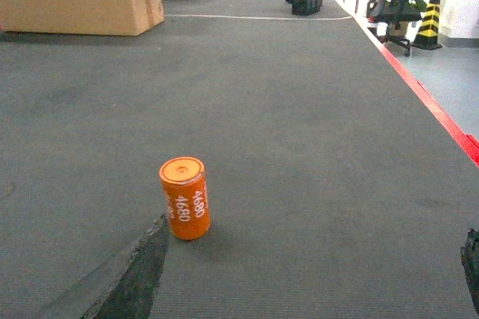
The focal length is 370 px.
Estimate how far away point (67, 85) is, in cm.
79.6
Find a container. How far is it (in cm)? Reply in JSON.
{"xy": [181, 174], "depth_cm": 36.7}
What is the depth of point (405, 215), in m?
0.445
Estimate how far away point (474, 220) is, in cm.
43.9
